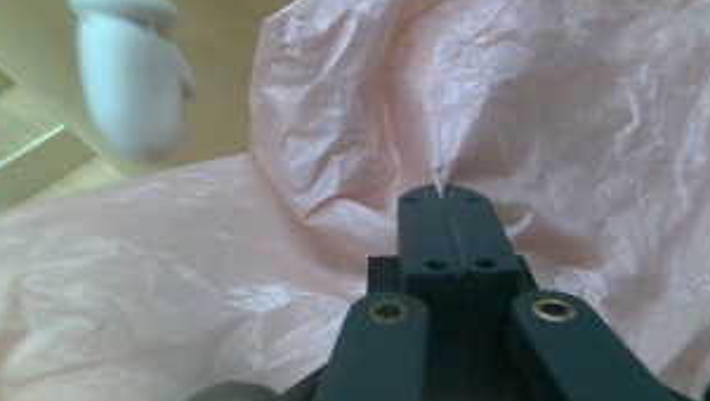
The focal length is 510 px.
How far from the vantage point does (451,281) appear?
7.9 cm

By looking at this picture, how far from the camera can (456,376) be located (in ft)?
0.27

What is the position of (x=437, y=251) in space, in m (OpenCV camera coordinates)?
(0.014, 0.008, 0.085)

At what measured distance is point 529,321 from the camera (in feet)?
0.22

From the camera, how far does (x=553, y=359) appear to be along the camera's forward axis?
0.06m

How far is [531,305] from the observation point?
72 millimetres

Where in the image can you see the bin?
[248, 34]

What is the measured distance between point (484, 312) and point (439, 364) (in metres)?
0.01

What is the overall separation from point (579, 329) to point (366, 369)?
0.03m

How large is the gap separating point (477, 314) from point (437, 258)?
0.036 ft

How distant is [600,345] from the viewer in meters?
0.06

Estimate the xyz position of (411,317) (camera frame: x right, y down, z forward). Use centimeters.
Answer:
(0.8, 1.6, 7.0)

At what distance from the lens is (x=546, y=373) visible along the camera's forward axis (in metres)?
0.06

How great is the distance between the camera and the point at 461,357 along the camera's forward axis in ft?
0.27
